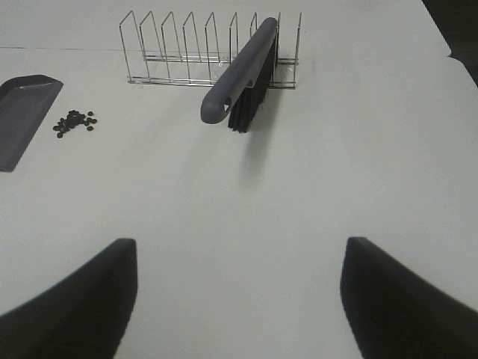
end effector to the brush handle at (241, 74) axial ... 14.5 inches.
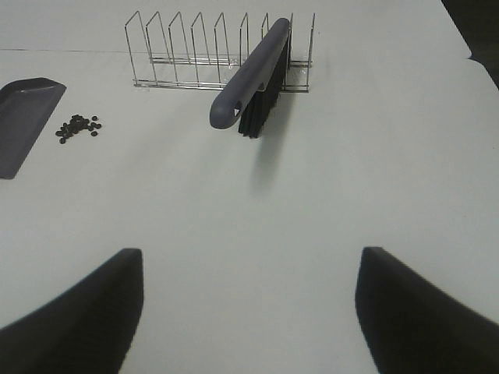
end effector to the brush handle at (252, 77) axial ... 14.4 inches.
